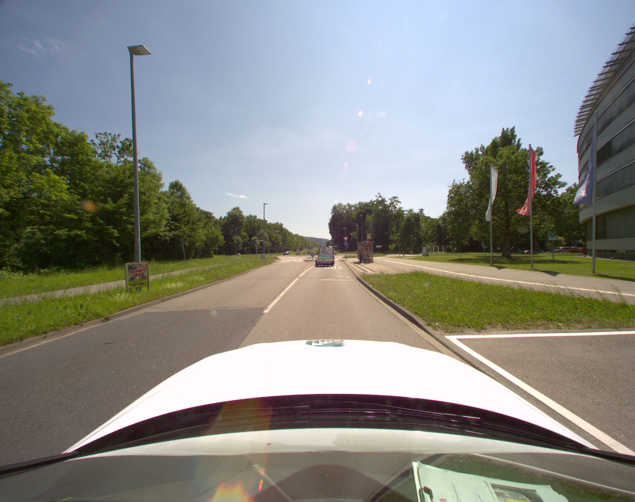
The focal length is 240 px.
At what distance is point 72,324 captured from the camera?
506 centimetres

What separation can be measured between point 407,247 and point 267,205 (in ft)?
168

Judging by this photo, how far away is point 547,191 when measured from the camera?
68.7 feet

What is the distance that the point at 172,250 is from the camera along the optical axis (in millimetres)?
28291

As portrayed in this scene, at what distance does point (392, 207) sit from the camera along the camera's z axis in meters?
78.9

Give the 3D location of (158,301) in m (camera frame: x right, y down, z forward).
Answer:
(-5.25, 1.66, 7.65)

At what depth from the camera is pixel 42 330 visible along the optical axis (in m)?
4.56

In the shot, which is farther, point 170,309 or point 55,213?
point 55,213

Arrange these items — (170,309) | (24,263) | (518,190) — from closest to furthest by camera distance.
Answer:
(170,309)
(24,263)
(518,190)

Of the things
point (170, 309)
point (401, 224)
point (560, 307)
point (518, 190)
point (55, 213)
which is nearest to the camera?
point (560, 307)

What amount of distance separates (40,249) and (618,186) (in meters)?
46.0

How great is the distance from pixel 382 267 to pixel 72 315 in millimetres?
17978

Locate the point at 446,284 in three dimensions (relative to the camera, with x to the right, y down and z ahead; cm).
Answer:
(452, 125, 859)

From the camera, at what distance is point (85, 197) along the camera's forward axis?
812 inches

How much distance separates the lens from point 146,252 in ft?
91.9

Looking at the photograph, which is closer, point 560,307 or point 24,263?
point 560,307

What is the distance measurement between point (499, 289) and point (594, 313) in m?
2.40

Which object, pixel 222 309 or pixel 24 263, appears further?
pixel 24 263

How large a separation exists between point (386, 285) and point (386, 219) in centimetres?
7186

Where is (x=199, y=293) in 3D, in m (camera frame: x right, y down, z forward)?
(-4.89, 1.71, 9.50)

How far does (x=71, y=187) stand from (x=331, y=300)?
24.1 metres

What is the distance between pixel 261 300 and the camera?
7508 mm

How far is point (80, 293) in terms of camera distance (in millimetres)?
7329
